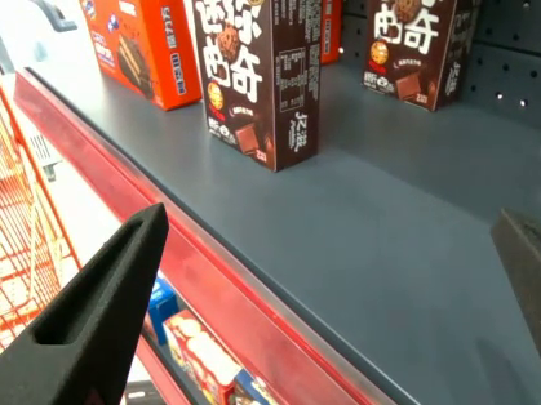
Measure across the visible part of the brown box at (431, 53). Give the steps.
Physical span ~ 9.5 cm
Edges: (367, 49), (467, 56)
Span in pixels = sqrt((467 - 367)**2 + (56 - 49)**2) = 100 px
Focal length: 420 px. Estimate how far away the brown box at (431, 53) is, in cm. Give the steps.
Distance = focal length * physical span / span in pixels = 420 * 9.5 / 100 = 39.9 cm
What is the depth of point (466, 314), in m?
0.224
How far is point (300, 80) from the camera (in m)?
0.295
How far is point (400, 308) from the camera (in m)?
0.225
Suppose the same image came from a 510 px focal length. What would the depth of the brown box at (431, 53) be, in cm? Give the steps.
Distance = focal length * physical span / span in pixels = 510 * 9.5 / 100 = 48.5 cm
